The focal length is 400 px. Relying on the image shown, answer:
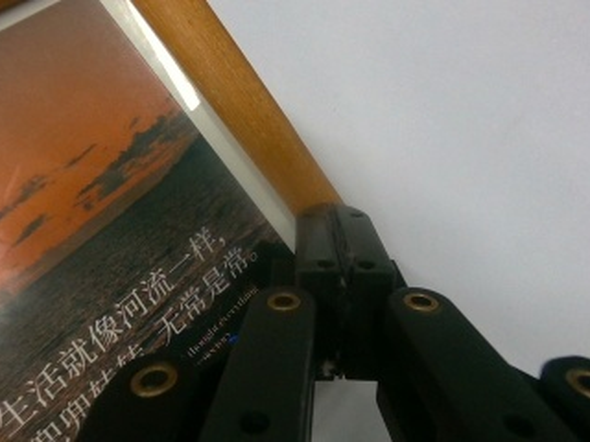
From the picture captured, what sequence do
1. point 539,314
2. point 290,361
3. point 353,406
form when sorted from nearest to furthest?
point 290,361, point 353,406, point 539,314

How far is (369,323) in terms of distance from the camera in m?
0.08

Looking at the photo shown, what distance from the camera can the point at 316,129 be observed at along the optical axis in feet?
0.54

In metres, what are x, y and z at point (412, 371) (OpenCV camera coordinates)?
(0.018, 0.023, 0.061)

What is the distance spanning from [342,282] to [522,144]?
0.437 feet

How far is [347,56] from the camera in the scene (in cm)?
18.6

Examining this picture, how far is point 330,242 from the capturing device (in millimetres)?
89

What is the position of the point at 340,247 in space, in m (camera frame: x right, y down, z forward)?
(0.010, 0.006, 0.086)

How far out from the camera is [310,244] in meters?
0.09

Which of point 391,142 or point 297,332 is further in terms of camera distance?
point 391,142

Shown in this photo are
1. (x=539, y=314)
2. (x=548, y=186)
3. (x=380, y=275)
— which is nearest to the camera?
(x=380, y=275)

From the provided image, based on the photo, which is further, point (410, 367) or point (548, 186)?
point (548, 186)

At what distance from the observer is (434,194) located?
0.15 metres

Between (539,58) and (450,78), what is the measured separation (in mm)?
50

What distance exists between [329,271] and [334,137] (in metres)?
0.10

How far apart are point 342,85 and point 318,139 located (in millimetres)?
32

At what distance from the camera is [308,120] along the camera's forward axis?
0.17m

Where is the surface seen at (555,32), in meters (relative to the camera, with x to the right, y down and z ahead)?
(0.133, -0.096, 0.204)

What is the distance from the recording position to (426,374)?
5.6 cm

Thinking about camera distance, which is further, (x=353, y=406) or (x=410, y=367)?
(x=353, y=406)

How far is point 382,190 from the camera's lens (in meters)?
0.15

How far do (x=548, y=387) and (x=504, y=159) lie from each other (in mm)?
129
